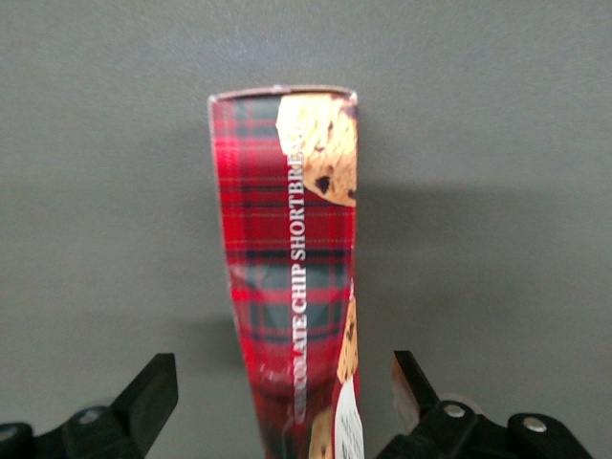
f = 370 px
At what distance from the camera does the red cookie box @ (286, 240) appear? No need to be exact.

12 cm

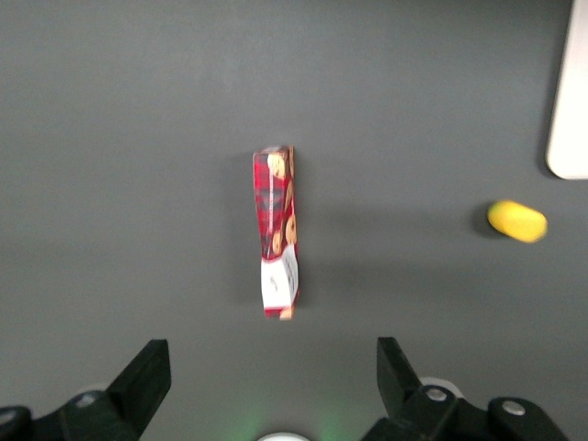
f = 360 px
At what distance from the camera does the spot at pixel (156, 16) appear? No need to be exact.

46 cm

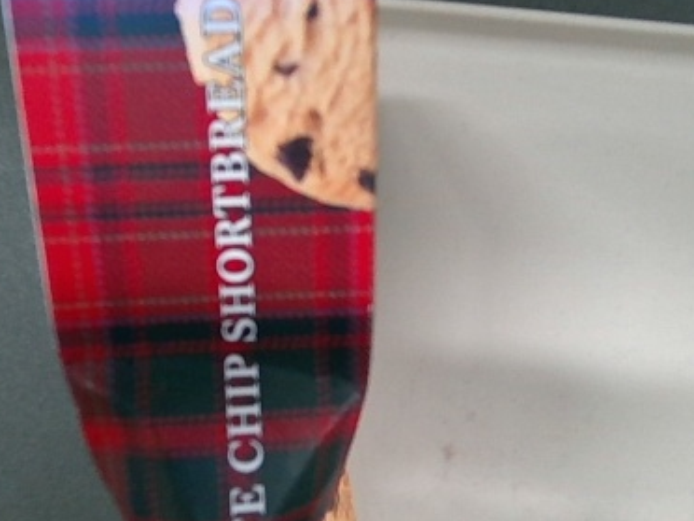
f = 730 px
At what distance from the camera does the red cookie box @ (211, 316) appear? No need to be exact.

8 cm

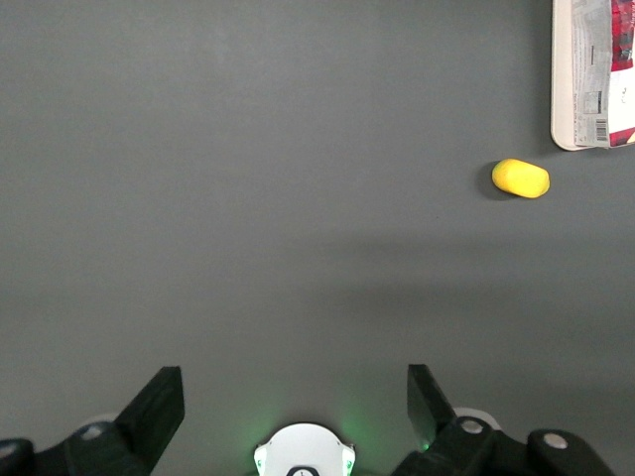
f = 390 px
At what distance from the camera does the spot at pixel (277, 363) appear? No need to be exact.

67 cm

